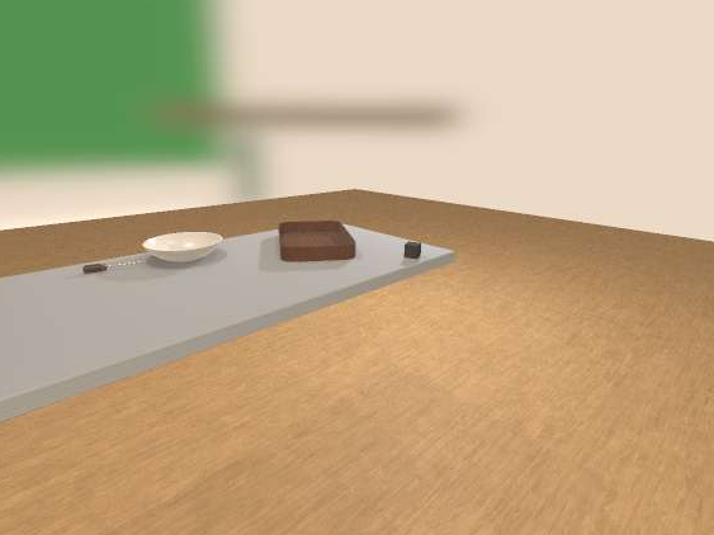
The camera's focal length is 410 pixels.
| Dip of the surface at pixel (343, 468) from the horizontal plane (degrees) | 0 deg |
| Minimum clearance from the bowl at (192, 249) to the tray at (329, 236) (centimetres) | 14.2 centimetres |
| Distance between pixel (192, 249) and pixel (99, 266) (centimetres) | 19.6 centimetres |
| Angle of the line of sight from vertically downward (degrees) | 71 deg |
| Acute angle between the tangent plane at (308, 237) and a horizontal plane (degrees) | 1 deg |
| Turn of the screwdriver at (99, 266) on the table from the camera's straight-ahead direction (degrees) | 59 deg |
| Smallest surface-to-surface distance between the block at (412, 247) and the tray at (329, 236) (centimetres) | 12.0 centimetres |
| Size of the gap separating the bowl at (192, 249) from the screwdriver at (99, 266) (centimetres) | 2.3 centimetres |
